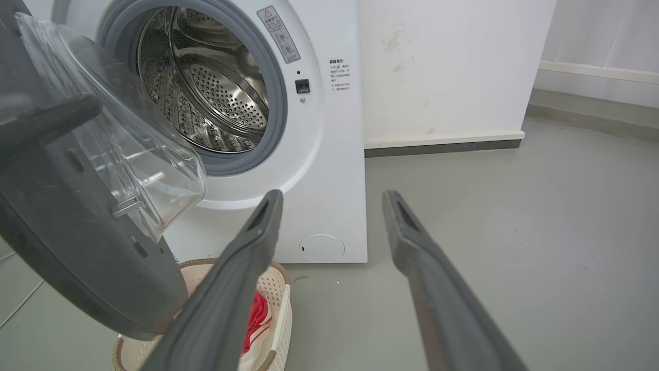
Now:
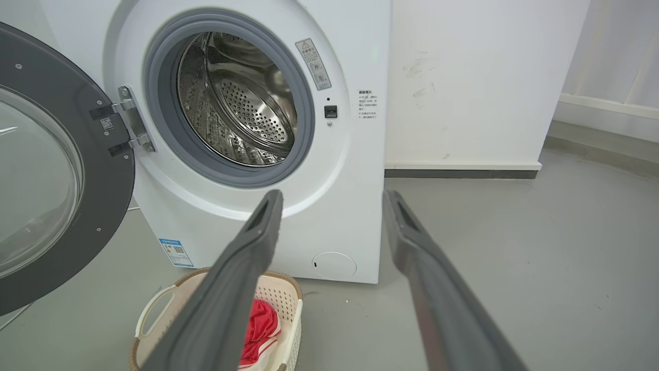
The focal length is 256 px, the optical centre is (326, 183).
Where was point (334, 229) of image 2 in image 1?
[318, 211]
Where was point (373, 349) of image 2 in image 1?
[365, 327]
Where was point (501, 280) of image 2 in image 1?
[489, 249]
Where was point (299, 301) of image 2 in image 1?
[287, 286]
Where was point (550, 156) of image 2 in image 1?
[532, 124]
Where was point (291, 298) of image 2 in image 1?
[279, 284]
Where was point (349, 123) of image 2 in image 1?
[323, 98]
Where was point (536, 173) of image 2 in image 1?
[520, 142]
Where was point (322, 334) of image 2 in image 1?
[314, 317]
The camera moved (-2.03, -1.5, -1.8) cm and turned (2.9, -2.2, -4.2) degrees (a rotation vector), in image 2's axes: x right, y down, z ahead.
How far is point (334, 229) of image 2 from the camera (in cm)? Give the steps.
Match in image 1: (318, 211)
Lens distortion: small
Without the rotation = (318, 211) rotated by (-2.9, 2.2, 4.2) degrees = (325, 224)
Shift in x = 325 - 334 = -9 px, too small to triangulate
Depth ≈ 58.7 cm
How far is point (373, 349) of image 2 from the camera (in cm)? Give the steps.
Match in image 1: (365, 327)
Lens distortion: small
Without the rotation = (365, 327) rotated by (-2.9, 2.2, 4.2) degrees = (365, 348)
Shift in x = 365 - 373 = -8 px, too small to triangulate
Depth ≈ 57.0 cm
